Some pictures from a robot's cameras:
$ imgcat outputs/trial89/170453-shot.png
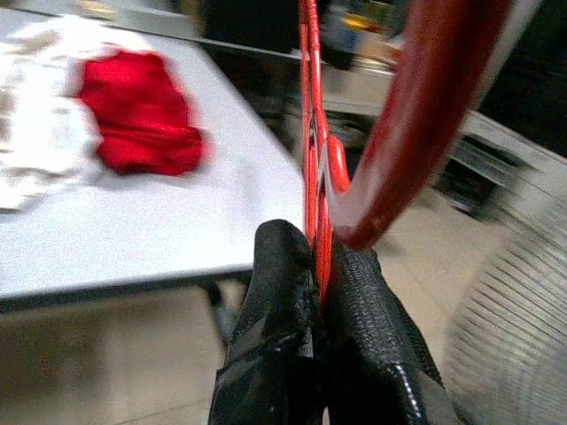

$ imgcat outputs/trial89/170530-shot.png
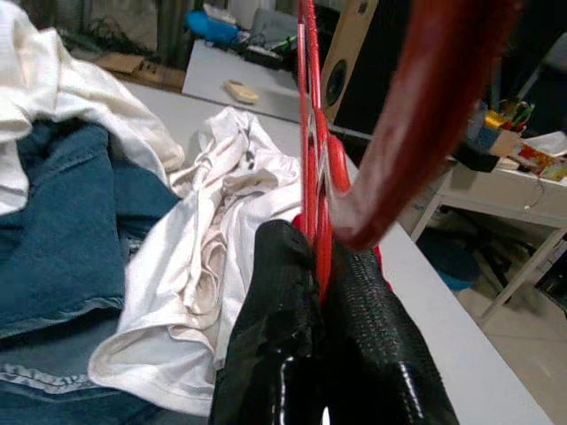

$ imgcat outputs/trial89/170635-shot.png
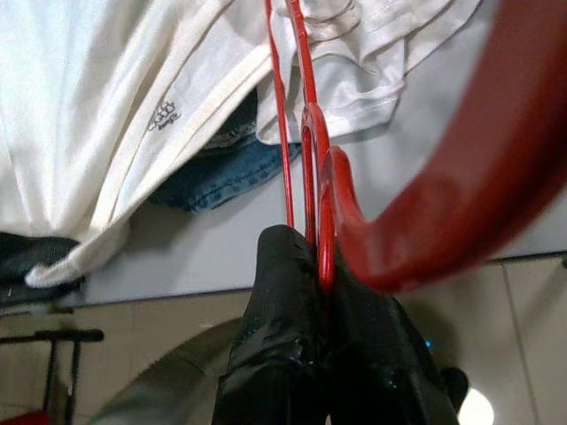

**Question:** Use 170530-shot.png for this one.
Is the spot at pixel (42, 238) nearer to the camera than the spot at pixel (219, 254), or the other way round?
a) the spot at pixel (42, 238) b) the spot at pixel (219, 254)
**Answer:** a

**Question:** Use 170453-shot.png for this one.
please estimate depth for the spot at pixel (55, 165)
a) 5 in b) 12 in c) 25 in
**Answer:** b

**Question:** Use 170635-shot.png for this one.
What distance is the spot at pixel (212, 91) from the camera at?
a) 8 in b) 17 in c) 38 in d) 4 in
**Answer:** a

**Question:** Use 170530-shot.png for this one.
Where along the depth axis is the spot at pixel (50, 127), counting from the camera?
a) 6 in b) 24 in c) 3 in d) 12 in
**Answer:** d

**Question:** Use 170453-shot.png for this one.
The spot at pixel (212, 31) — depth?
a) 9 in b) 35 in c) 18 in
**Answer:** b

